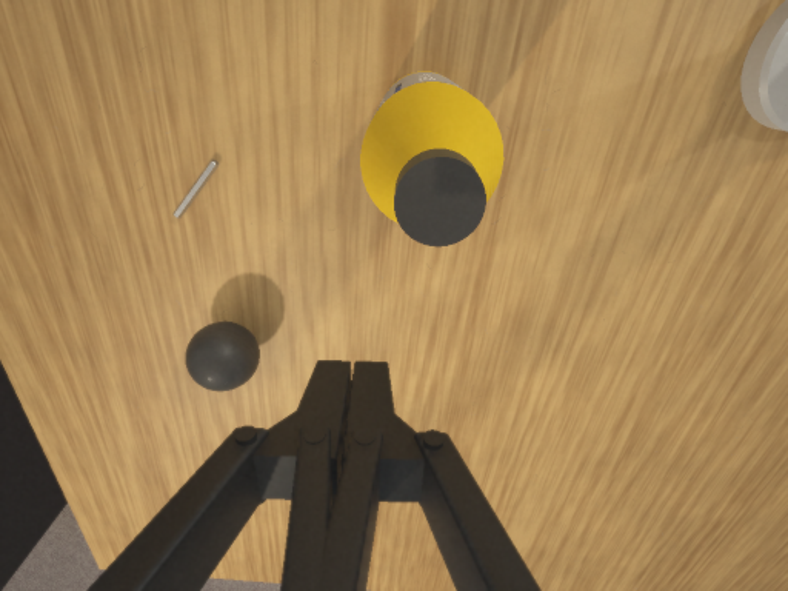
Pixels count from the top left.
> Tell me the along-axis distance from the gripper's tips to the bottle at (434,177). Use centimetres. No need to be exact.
4 centimetres
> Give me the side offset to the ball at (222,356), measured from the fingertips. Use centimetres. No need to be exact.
13 centimetres to the left
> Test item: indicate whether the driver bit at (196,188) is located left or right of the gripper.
left
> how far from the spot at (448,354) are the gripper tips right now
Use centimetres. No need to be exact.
29 centimetres
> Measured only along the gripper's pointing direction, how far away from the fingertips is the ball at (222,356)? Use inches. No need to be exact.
7 inches
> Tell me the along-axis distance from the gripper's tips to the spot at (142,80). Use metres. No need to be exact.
0.23 metres
